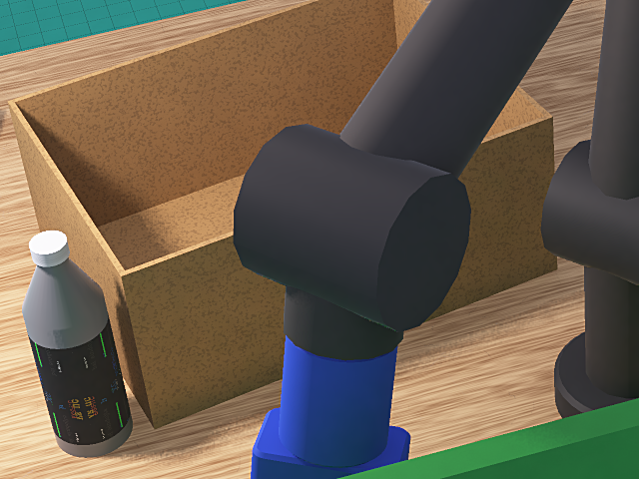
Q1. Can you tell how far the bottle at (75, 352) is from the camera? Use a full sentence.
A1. By my estimate, the bottle at (75, 352) is 1.48 meters from the camera.

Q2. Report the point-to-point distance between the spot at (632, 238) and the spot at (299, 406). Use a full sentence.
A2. The distance from the spot at (632, 238) to the spot at (299, 406) is 0.37 meters.

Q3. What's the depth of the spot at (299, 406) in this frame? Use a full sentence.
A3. The range from the camera to the spot at (299, 406) is 1.11 meters.

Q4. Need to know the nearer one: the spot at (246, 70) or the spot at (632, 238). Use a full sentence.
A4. Between the spot at (632, 238) and the spot at (246, 70), the nearer to the camera turns out to be the spot at (632, 238).

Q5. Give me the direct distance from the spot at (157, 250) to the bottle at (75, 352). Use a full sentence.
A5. The vector from the spot at (157, 250) to the bottle at (75, 352) has a length of 0.30 meters.

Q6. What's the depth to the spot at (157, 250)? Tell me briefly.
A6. The spot at (157, 250) is at a depth of 1.76 meters.

